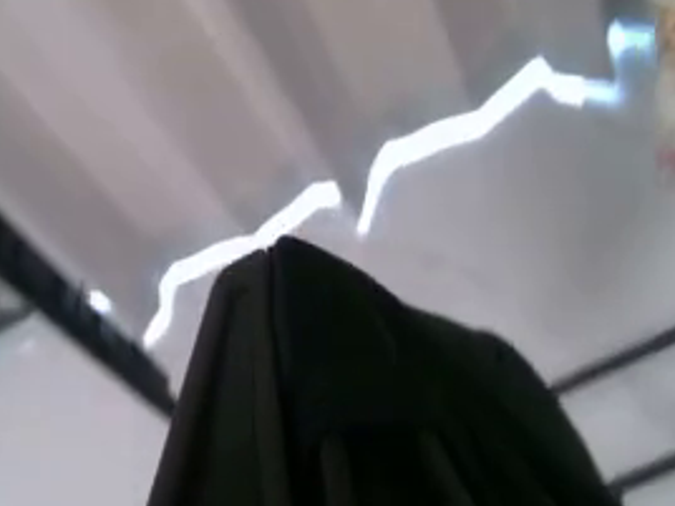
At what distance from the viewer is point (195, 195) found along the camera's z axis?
138.0cm

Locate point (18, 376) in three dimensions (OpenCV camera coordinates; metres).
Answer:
(-0.560, 0.216, 1.370)

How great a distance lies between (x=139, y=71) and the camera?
3.806 ft

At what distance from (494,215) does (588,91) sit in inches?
9.65

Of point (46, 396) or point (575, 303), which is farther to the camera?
point (46, 396)

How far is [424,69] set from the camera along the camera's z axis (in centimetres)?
137.9

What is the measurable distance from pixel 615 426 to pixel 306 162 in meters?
0.64

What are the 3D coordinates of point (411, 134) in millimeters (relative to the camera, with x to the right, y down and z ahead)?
(115, -193, 1391)

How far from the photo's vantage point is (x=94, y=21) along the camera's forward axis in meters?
1.08

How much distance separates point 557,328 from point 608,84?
0.42 meters

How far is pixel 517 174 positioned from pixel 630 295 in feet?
0.85

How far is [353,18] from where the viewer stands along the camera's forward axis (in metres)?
1.27

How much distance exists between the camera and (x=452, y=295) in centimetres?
119.4

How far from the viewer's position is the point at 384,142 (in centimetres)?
140.2

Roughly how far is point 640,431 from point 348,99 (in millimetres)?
670

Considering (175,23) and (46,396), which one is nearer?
(175,23)

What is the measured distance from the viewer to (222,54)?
1192mm

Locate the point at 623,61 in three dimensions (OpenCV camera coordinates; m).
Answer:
(0.422, -0.287, 1.329)

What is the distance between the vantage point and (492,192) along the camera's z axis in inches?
49.97

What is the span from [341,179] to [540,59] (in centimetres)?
35.9
